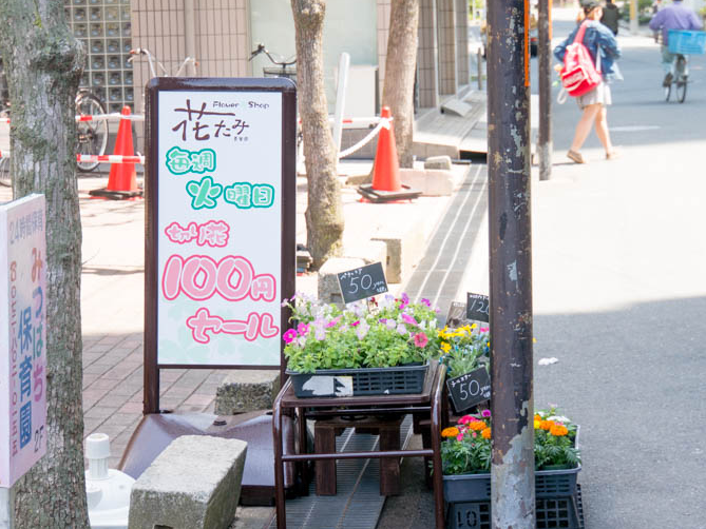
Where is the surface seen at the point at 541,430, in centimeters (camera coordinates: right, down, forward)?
(77, 68, 479)

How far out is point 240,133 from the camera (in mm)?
5372

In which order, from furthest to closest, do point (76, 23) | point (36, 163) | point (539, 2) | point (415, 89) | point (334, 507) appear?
point (415, 89), point (76, 23), point (539, 2), point (334, 507), point (36, 163)

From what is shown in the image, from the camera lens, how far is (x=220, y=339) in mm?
5422

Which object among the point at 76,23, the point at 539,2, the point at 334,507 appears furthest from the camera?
the point at 76,23

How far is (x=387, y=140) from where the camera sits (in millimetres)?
12859

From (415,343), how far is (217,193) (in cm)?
123

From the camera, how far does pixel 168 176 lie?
212 inches

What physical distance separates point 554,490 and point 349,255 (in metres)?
3.30

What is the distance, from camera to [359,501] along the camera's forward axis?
16.5 feet

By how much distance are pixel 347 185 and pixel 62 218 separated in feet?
33.5

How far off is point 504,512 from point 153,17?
13589 millimetres

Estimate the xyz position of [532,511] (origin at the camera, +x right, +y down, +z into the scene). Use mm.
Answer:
(660, 910, 4333)

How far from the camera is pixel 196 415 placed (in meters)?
5.56

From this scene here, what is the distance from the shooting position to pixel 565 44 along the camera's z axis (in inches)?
605

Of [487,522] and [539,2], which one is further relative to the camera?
[539,2]

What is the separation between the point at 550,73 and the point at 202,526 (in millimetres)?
10741

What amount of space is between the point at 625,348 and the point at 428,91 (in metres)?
14.5

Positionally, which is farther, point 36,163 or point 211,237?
point 211,237

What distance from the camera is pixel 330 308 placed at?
202 inches

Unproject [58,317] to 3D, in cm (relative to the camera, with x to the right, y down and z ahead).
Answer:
(-102, 18, 409)

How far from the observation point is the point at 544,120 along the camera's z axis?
553 inches
